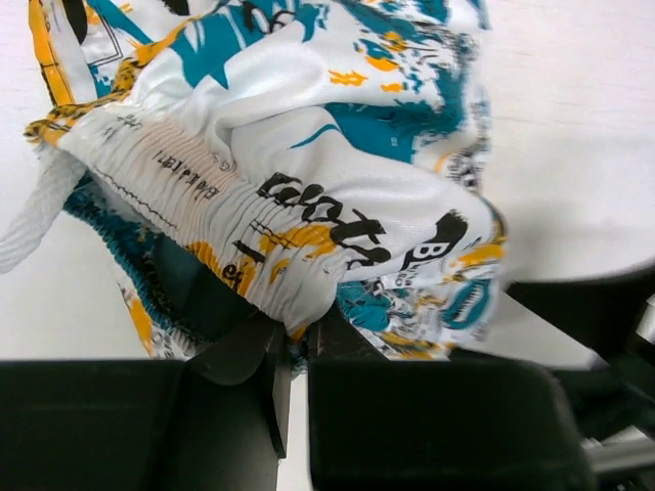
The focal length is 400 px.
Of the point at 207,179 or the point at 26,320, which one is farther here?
the point at 26,320

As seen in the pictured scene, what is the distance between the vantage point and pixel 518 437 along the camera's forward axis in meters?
0.030

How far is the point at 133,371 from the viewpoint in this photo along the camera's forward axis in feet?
0.115

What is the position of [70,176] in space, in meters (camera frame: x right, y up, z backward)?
(-0.074, 0.022, -0.118)

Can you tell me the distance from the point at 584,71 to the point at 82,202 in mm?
353

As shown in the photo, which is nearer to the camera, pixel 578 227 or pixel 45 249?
pixel 45 249

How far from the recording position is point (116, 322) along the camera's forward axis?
29.3 centimetres

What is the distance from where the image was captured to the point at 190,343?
0.127 metres

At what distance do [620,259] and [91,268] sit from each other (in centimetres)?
46.6

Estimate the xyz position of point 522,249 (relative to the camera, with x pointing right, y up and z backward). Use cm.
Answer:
(18.1, 0.0, -35.6)

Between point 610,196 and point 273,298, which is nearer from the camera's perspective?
point 273,298

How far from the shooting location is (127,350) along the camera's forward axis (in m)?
0.303

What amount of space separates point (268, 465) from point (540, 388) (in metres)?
0.076

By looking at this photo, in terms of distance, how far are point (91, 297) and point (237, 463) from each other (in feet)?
0.859

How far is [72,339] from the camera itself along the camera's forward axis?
0.290m

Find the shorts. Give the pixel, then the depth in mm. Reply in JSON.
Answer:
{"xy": [338, 153], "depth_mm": 126}

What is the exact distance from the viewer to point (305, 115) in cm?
12.6

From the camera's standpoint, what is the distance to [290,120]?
126 mm
